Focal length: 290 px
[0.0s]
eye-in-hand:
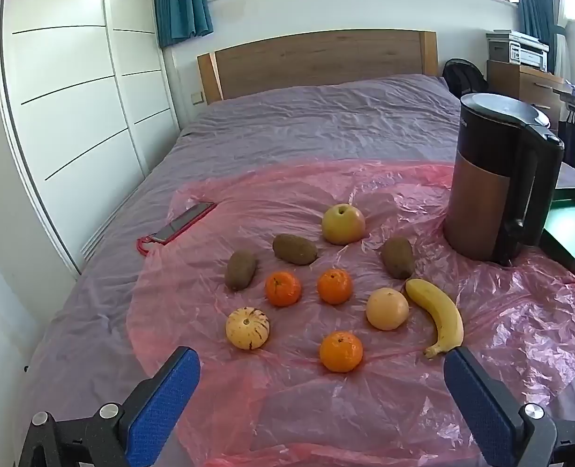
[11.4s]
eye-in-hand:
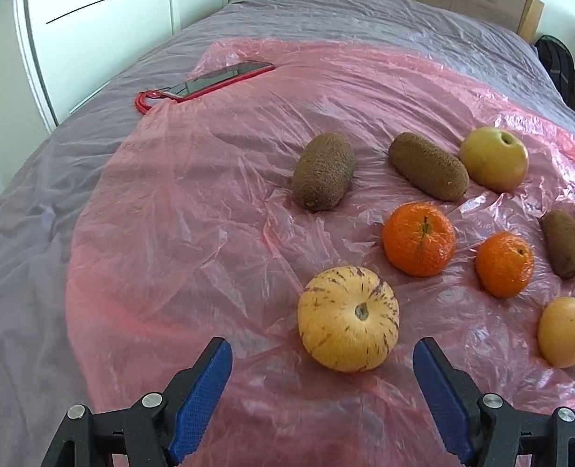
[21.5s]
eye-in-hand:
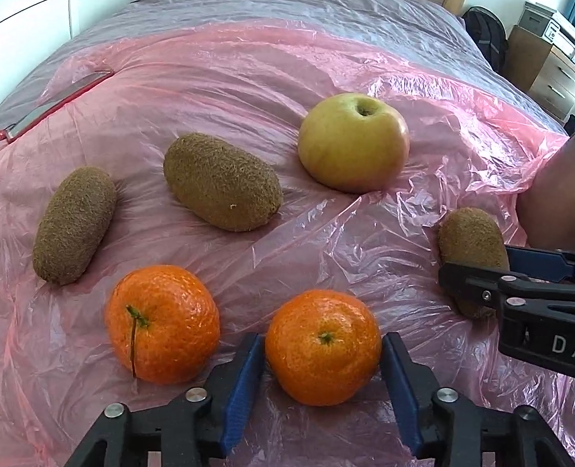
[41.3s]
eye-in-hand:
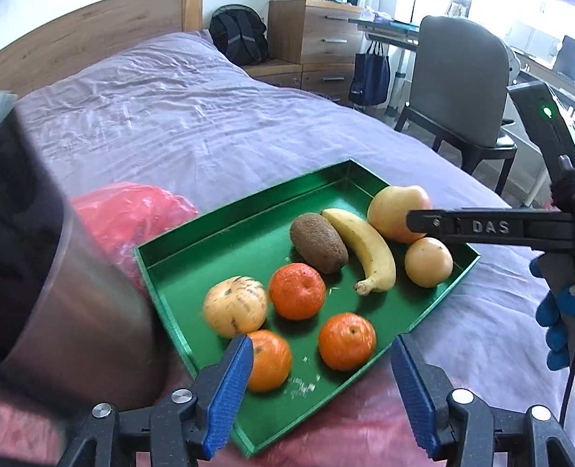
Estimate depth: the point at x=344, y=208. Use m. 0.355 meters.
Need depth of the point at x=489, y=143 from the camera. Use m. 0.828 meters.
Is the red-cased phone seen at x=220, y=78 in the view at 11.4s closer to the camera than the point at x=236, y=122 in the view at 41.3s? Yes.
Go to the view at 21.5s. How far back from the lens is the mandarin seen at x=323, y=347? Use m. 0.089 meters.
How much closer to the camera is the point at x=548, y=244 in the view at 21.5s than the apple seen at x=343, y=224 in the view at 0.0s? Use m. 0.269 meters.
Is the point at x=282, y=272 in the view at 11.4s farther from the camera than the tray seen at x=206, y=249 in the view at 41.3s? No.
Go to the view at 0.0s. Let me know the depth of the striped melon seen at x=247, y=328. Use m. 0.317 meters.
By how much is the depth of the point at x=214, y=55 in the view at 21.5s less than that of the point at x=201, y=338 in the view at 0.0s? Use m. 0.087 meters.
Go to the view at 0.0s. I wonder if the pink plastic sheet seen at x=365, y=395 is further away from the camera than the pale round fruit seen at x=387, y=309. No.
